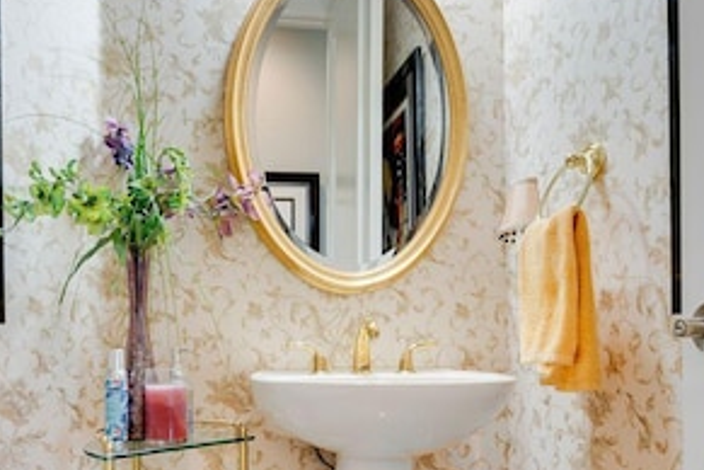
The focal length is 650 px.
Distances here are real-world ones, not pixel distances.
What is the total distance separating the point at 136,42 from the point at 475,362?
3.72 feet

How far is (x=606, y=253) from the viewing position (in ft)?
4.36

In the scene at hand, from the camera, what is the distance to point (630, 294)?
125cm

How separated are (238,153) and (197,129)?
118 millimetres

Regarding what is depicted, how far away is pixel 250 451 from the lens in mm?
1503

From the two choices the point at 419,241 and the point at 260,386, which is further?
the point at 419,241

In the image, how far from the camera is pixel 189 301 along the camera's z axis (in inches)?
58.7

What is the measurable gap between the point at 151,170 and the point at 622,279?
38.5 inches

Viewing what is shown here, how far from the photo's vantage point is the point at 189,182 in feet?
4.70

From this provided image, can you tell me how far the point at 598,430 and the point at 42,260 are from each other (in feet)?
3.80

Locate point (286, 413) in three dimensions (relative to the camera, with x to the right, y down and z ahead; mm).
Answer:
(-132, 355, 1232)

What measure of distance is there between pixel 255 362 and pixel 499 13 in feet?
3.65

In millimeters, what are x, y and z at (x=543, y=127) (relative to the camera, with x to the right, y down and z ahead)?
(426, -231, 1590)

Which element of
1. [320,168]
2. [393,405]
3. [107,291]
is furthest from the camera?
[320,168]

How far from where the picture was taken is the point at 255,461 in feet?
4.93

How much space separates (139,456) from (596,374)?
91 cm

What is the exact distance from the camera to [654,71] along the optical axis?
1.23 m

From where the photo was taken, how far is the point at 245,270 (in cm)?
155

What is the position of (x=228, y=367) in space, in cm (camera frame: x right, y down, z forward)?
(-30, 32, 149)

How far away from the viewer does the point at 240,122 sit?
5.16 ft

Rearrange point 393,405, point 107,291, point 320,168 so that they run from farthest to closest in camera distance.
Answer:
point 320,168, point 107,291, point 393,405

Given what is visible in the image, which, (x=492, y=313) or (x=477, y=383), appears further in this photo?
(x=492, y=313)

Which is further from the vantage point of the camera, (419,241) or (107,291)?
(419,241)
